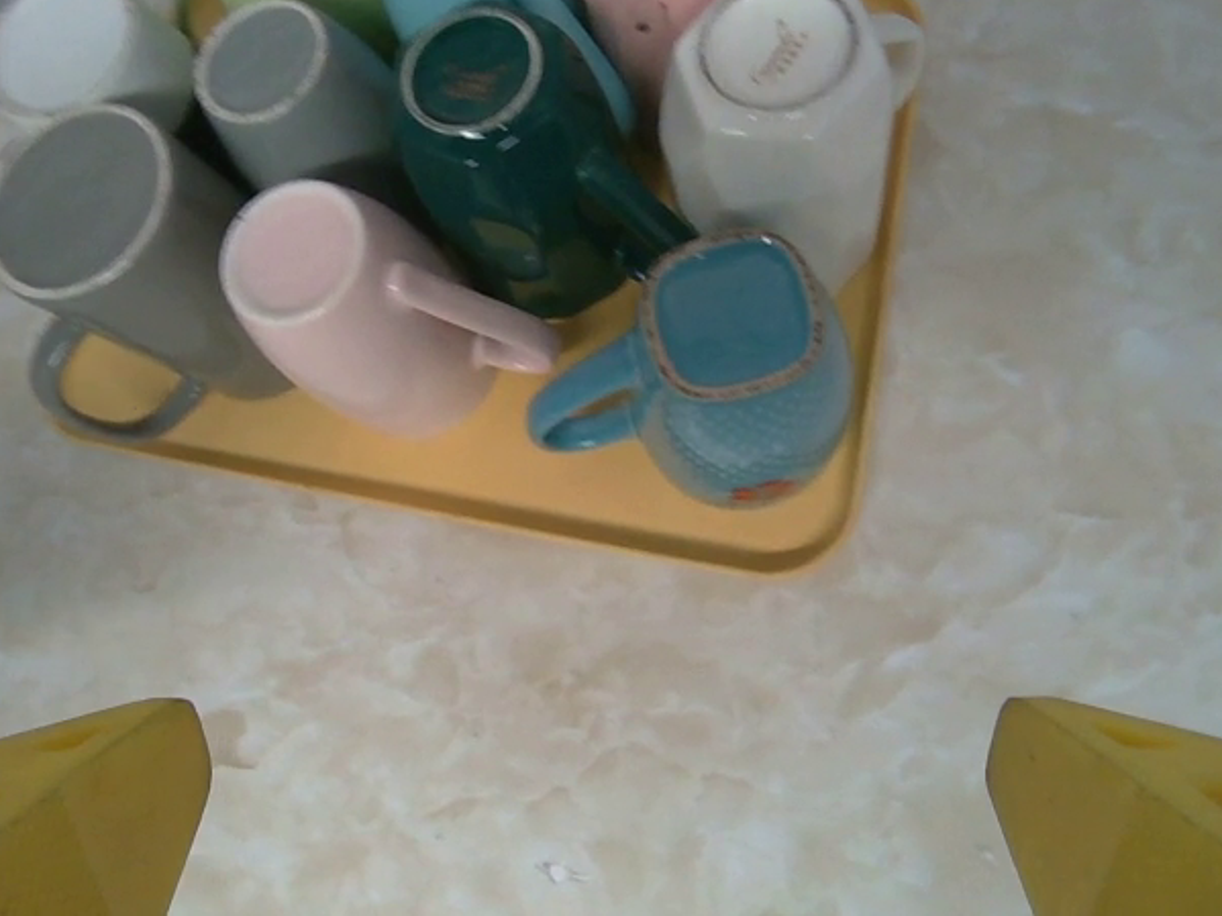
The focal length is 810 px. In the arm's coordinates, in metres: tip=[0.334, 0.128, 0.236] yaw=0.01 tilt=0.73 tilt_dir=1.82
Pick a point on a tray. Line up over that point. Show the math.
Tray: pixel (482, 476)
Spot straight below the gripper: (721, 673)
Gap right in the image ≈ -0.097 m
Gap up in the image ≈ 0.081 m
Image right, in the arm's axes = (cos(yaw), sin(yaw)) = (cos(0.01), sin(0.01)) = (1.000, 0.010)
Image up, in the arm's axes = (-sin(yaw), cos(yaw)) = (-0.010, 1.000)
Move = gap right × image right + gap up × image up = -0.097 × (1.000, 0.010) + 0.081 × (-0.010, 1.000) = (-0.098, 0.080) m
New position = tip + move = (0.334, 0.128) + (-0.098, 0.080) = (0.236, 0.208) m
Distance to move = √((-0.098)² + 0.080²) = 0.127 m
Lined up to begin with (within 0.02 m)? 0.127 ≥ 0.02, so no
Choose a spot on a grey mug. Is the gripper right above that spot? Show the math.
Grey mug: pixel (111, 221)
Spot straight below the gripper: (721, 673)
Gap right in the image ≈ -0.190 m
Gap up in the image ≈ 0.150 m
Image right, in the arm's axes = (cos(yaw), sin(yaw)) = (cos(0.01), sin(0.01)) = (1.000, 0.010)
Image up, in the arm's axes = (-sin(yaw), cos(yaw)) = (-0.010, 1.000)
Move = gap right × image right + gap up × image up = -0.190 × (1.000, 0.010) + 0.150 × (-0.010, 1.000) = (-0.192, 0.148) m
New position = tip + move = (0.334, 0.128) + (-0.192, 0.148) = (0.142, 0.276) m
Distance to move = √((-0.192)² + 0.148²) = 0.242 m
Lined up (within 0.02 m)? 0.242 ≥ 0.02, so no
